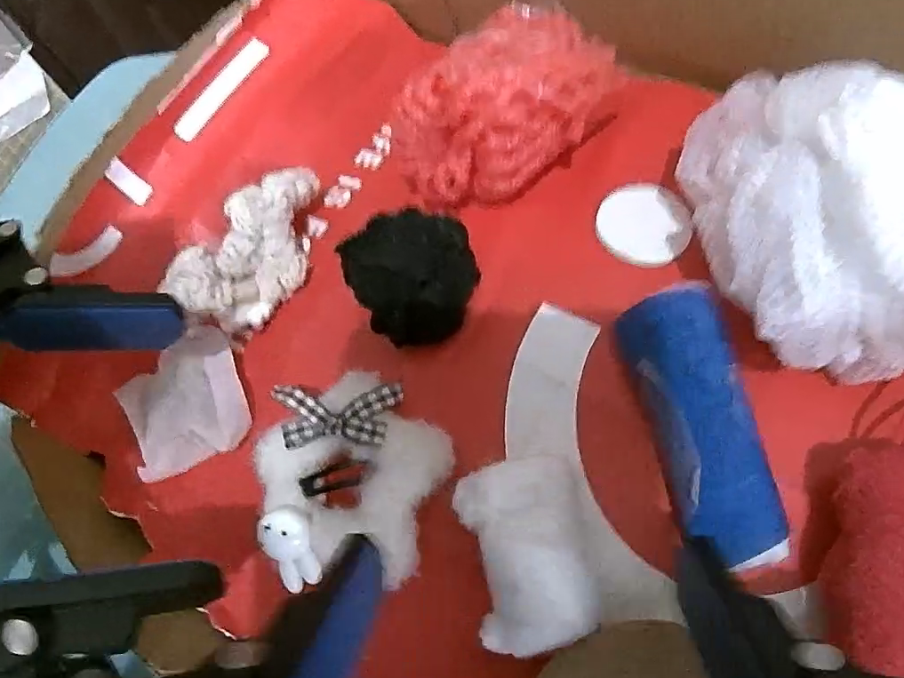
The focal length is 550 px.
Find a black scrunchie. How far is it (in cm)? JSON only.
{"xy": [408, 264], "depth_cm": 14.2}
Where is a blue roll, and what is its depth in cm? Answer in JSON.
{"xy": [675, 348], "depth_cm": 13.7}
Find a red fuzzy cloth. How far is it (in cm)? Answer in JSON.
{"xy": [517, 91], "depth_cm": 13.7}
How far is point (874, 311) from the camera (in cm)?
10.6
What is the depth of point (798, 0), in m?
0.128
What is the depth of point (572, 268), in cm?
16.8
